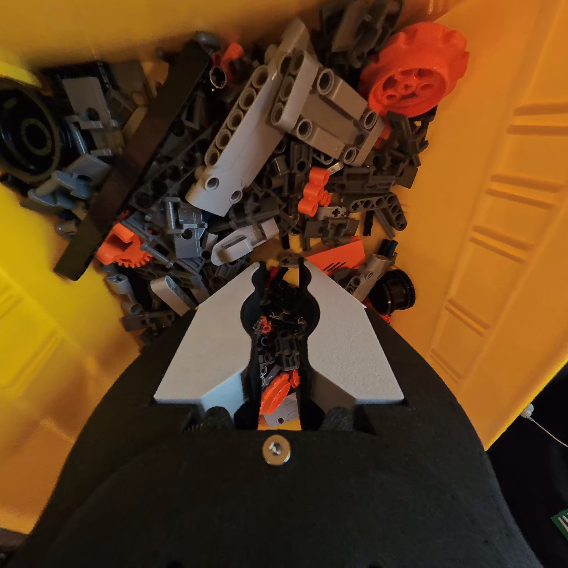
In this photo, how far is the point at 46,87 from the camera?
0.299ft

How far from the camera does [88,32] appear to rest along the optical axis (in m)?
0.07

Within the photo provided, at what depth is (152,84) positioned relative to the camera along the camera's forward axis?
0.10 metres

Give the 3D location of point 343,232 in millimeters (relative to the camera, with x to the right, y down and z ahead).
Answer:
(36, -31, 143)

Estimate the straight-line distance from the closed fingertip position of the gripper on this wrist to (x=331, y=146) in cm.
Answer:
6.9

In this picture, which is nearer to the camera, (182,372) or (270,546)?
(270,546)

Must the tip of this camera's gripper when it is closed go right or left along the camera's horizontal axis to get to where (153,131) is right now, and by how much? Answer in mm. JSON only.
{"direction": "left", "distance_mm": 46}

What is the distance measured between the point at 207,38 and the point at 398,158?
0.324 feet

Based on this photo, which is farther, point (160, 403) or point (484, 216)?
point (484, 216)

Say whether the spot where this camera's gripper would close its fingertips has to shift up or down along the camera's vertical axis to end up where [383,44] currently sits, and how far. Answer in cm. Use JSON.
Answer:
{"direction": "up", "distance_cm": 7.2}

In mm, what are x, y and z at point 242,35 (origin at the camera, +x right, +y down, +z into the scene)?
(-15, -90, 87)

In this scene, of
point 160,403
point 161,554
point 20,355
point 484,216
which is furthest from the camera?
point 484,216

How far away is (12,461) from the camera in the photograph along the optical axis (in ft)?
0.25

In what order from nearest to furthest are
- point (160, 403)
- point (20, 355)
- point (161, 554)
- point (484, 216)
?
point (161, 554) < point (160, 403) < point (20, 355) < point (484, 216)

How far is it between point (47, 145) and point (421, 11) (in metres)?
0.15

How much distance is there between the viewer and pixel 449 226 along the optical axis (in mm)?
128

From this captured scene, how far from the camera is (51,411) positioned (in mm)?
91

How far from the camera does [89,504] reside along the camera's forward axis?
43 mm

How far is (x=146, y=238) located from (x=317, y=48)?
0.10 meters

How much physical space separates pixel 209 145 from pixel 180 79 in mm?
22

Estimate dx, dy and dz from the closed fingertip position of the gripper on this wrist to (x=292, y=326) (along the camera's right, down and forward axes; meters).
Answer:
(0.007, 0.047, 0.030)

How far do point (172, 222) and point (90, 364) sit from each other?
7.7 cm

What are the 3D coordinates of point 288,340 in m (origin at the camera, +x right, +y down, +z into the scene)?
(0.004, 0.043, 0.179)

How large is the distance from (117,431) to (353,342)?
0.226 feet

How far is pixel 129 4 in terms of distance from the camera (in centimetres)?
6.1

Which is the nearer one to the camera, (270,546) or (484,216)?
(270,546)

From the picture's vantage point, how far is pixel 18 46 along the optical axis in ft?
0.23
